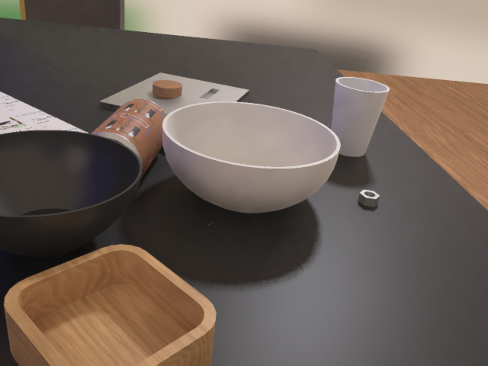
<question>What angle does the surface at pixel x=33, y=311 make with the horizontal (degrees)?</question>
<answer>90 degrees.</answer>
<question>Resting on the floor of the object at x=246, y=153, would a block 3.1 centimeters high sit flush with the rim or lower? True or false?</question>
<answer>True.</answer>
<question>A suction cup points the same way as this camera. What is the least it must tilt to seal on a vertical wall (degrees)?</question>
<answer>27 degrees.</answer>
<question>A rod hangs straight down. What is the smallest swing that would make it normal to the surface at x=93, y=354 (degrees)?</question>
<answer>0 degrees.</answer>
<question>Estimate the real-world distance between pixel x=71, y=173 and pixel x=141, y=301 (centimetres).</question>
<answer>16.6 centimeters.</answer>
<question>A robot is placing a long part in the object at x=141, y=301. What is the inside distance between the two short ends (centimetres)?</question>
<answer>9.4 centimeters.</answer>
